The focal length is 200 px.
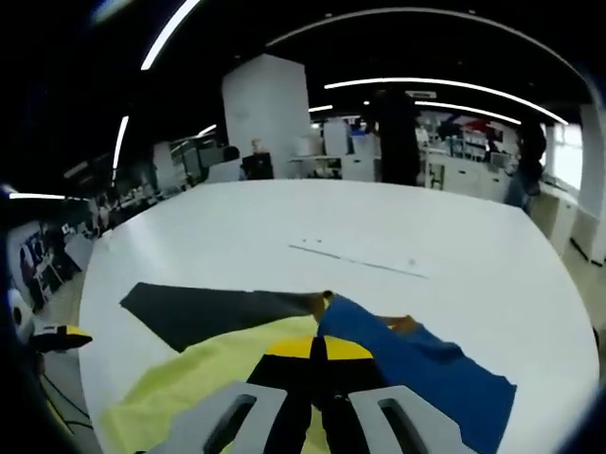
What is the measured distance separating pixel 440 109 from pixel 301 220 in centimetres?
597.2

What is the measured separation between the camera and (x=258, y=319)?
0.256 meters

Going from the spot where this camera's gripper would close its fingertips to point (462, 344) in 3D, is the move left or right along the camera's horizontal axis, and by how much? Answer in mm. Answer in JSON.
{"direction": "right", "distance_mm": 173}

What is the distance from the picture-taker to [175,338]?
0.741ft

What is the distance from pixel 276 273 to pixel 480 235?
1.603ft

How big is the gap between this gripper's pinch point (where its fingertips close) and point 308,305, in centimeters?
14.8

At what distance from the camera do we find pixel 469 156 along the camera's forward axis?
3.509 metres

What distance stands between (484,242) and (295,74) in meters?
3.588

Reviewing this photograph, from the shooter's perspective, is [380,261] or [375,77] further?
[375,77]

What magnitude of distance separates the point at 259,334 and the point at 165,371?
0.149m

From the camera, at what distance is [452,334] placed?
191 mm

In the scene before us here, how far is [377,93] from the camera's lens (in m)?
1.383

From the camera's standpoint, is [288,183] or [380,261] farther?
[288,183]

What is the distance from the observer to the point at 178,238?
55.9 centimetres

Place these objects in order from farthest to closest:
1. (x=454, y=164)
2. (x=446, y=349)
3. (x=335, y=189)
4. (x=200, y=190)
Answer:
(x=454, y=164), (x=200, y=190), (x=335, y=189), (x=446, y=349)

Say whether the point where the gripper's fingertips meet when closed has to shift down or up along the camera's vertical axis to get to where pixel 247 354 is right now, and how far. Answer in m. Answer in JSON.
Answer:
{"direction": "down", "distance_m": 0.076}

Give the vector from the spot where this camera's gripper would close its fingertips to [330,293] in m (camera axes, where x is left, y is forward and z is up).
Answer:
(-0.015, 0.158, -0.018)

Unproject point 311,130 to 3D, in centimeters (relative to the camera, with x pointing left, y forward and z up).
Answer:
(2.1, 306.5, 193.5)

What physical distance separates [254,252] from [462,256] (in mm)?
442

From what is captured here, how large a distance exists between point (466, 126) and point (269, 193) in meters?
5.605

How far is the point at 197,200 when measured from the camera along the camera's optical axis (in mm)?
1040

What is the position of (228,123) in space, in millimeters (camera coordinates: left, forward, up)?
(1379, 2636, 1961)

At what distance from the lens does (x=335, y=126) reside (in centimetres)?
208.1

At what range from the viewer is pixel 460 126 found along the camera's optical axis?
347.6 cm

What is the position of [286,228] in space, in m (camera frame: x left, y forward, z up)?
(0.069, 0.517, 0.039)

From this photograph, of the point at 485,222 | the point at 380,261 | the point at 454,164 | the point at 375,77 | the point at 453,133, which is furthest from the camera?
the point at 453,133
